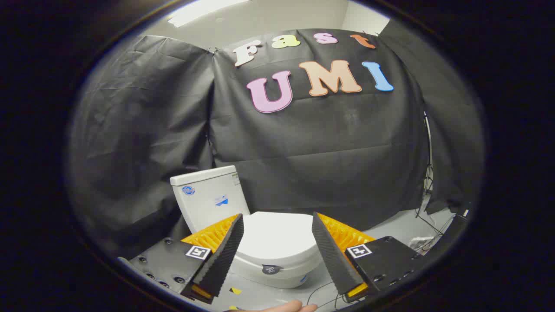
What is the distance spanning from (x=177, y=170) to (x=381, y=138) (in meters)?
1.143

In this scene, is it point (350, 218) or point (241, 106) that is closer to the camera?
point (350, 218)

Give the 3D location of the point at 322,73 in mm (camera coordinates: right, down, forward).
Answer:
(242, -598, 653)

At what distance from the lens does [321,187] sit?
0.755 meters

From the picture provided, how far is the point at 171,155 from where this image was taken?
2.035 feet

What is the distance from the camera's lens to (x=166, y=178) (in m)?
0.575

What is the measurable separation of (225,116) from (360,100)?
0.846 meters

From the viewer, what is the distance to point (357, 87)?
2.049 feet

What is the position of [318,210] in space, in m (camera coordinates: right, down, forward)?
(0.221, 0.333, 0.776)

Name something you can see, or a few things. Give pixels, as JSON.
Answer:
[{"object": "white toilet", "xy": [277, 234]}]

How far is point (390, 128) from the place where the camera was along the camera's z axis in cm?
61.3

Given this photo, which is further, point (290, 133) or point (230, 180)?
point (290, 133)

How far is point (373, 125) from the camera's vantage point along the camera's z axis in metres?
0.640

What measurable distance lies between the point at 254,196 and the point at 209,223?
0.407m

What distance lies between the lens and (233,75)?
81.1 centimetres

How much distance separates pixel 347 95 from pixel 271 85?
452mm

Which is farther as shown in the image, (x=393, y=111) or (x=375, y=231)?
(x=375, y=231)

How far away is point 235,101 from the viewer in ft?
2.745
